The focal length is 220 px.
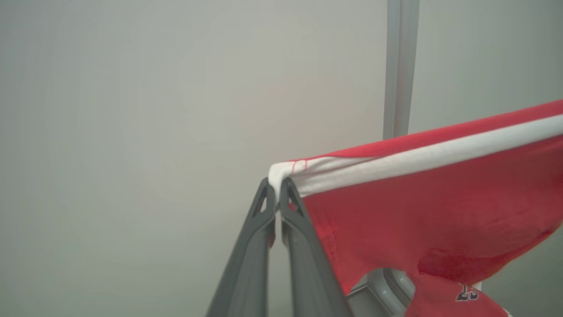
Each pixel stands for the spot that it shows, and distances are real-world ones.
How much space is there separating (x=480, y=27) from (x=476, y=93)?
129 millimetres

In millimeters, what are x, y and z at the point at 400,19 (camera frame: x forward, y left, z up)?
(330, -185, 208)

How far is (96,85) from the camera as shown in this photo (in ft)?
0.80

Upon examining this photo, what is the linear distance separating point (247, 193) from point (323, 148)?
14.9 centimetres

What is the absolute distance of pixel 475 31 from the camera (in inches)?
14.96

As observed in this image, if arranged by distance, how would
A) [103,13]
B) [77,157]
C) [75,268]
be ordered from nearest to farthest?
[103,13] < [77,157] < [75,268]

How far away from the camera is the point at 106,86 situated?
248mm

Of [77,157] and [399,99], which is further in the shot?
[399,99]

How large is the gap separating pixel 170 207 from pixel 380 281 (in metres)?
0.55

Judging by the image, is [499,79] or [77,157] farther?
[499,79]

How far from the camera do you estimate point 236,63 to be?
0.28 m

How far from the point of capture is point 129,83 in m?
0.25

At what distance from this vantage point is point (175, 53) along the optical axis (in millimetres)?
257

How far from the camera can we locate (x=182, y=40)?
25.5 centimetres

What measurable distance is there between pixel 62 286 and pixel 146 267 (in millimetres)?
127

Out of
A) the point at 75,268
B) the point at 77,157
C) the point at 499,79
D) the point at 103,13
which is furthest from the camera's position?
the point at 499,79

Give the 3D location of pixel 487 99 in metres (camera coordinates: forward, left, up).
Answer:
(0.455, -0.447, 0.117)

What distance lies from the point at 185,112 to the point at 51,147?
0.533 feet

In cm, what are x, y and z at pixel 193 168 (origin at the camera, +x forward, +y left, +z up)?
(31.8, 12.7, -2.2)

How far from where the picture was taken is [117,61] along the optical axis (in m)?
0.24

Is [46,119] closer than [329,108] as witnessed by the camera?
Yes

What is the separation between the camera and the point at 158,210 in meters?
0.33

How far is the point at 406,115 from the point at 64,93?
1.681ft
